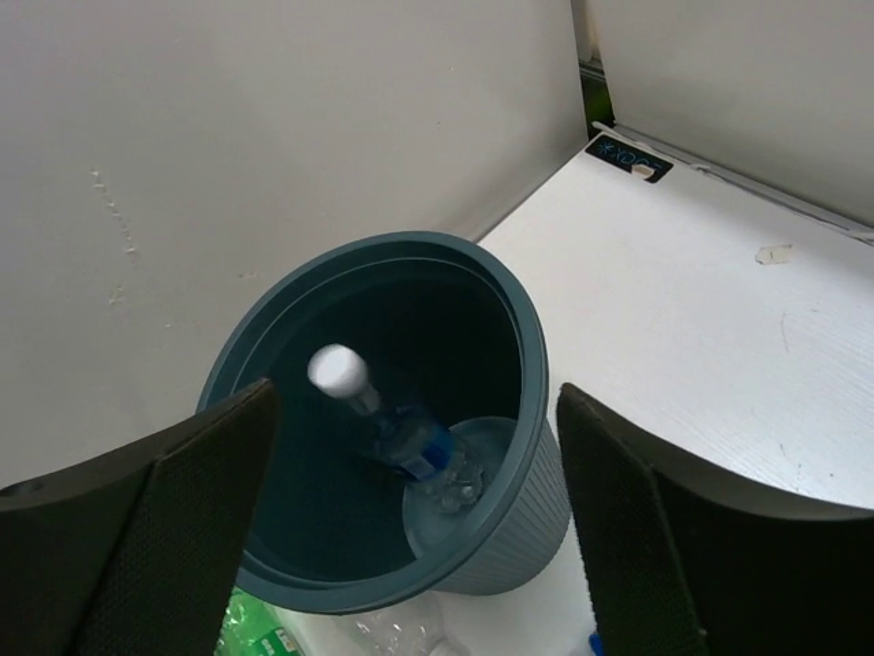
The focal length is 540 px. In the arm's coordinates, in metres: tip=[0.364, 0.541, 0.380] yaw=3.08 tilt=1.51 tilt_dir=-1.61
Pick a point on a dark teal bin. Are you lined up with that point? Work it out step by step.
Dark teal bin: at (424, 304)
Where the gripper would land if lowered vertically: (606, 598)
Offset right in the image ~ -0.073 m
Offset up in the image ~ 0.176 m
Image right, in the arm's axes = (cos(yaw), sin(yaw)) = (cos(3.08), sin(3.08)) = (-0.998, 0.062)
Image up, in the arm's axes = (-sin(yaw), cos(yaw)) = (-0.062, -0.998)
Move = offset right * image right + offset up * image up = -0.073 * (-0.998, 0.062) + 0.176 * (-0.062, -0.998) = (0.062, -0.180) m
New position = tip + move = (0.364, 0.541) + (0.062, -0.180) = (0.426, 0.361) m
Length of the move = sqrt(0.062**2 + (-0.180)**2) = 0.190 m
Lined up (within 0.02 m)? 0.190 >= 0.02, so no
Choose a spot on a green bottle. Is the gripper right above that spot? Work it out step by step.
Green bottle: at (253, 632)
Where the gripper would land if lowered vertically: (606, 598)
Offset right in the image ~ -0.301 m
Offset up in the image ~ -0.017 m
Image right, in the arm's axes = (cos(yaw), sin(yaw)) = (cos(3.08), sin(3.08)) = (-0.998, 0.062)
Image up, in the arm's axes = (-sin(yaw), cos(yaw)) = (-0.062, -0.998)
Move = offset right * image right + offset up * image up = -0.301 * (-0.998, 0.062) + (-0.017) * (-0.062, -0.998) = (0.301, -0.002) m
New position = tip + move = (0.364, 0.541) + (0.301, -0.002) = (0.665, 0.539) m
Length of the move = sqrt(0.301**2 + (-0.002)**2) = 0.301 m
Lined up (within 0.02 m)? 0.301 >= 0.02, so no
